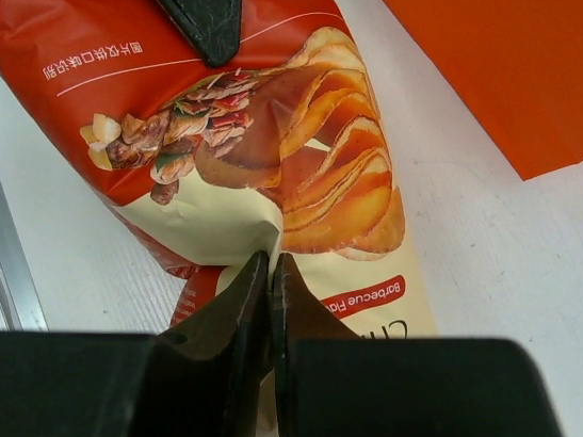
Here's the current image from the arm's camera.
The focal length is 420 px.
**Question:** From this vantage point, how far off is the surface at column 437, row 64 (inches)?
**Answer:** Roughly 13.1 inches.

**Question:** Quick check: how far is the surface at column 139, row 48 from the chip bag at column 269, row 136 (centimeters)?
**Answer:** Estimated: 5.3 centimeters.

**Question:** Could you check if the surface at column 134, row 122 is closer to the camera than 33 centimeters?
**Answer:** yes

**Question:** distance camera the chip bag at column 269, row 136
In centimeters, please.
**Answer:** I'd estimate 14.3 centimeters.

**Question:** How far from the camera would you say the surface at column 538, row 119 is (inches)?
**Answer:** I'd say 10.9 inches.

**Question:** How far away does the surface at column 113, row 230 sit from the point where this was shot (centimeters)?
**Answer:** Estimated at 30.5 centimeters.

